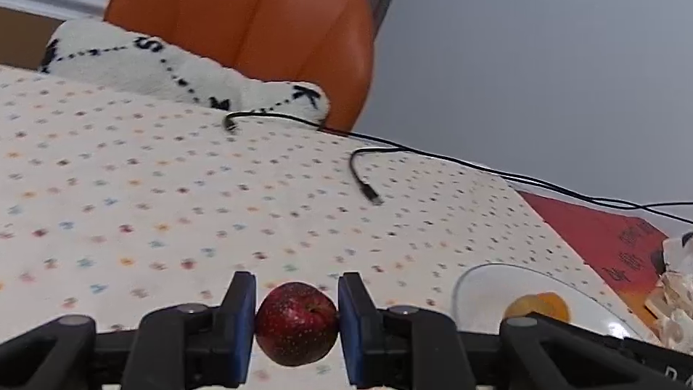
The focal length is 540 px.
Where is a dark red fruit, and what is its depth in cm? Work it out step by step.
Location: (296, 325)
Opposite edges: (297, 282), (297, 367)
Size in the image = 367 - 282 = 85 px
Physical size ≈ 2.3 cm
Depth = focal length · physical size / size in the image = 540 · 2.3 / 85 = 14.6 cm
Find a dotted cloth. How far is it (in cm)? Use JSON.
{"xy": [15, 195], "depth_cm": 29.6}
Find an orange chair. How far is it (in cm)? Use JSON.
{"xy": [247, 6], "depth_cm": 94.6}
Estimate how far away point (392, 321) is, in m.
0.108
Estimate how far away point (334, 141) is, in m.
0.597
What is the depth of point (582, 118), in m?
1.104
